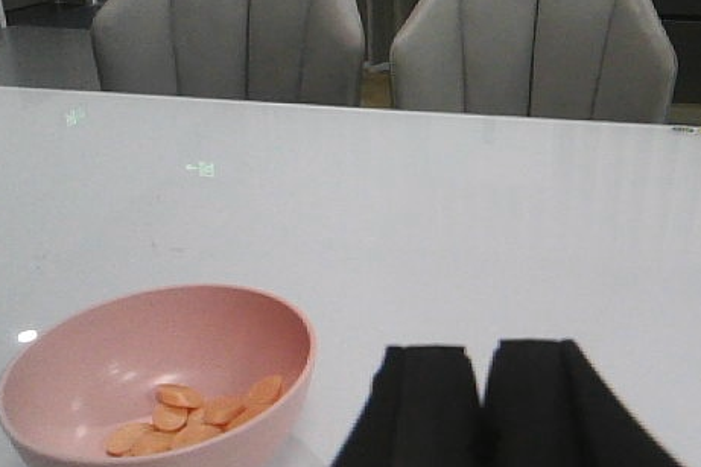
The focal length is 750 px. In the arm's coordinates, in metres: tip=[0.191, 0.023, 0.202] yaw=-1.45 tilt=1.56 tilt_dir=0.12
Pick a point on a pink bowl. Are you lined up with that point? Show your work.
Pink bowl: at (84, 381)
Going straight down, the gripper lands: below the picture
Offset right in the picture ≈ -0.184 m
Offset up in the picture ≈ 0.197 m
Picture right, in the arm's axes = (cos(yaw), sin(yaw)) = (cos(-1.45), sin(-1.45)) = (0.121, -0.993)
Picture up, in the arm's axes = (-sin(yaw), cos(yaw)) = (0.993, 0.121)
Move = offset right * picture right + offset up * picture up = -0.184 * (0.121, -0.993) + 0.197 * (0.993, 0.121) = (0.173, 0.207) m
New position = tip + move = (0.191, 0.023) + (0.173, 0.207) = (0.364, 0.230) m
Length of the move = sqrt(0.173^2 + 0.207^2) = 0.270 m
Lined up (within 0.02 m)? 0.270 >= 0.02, so no
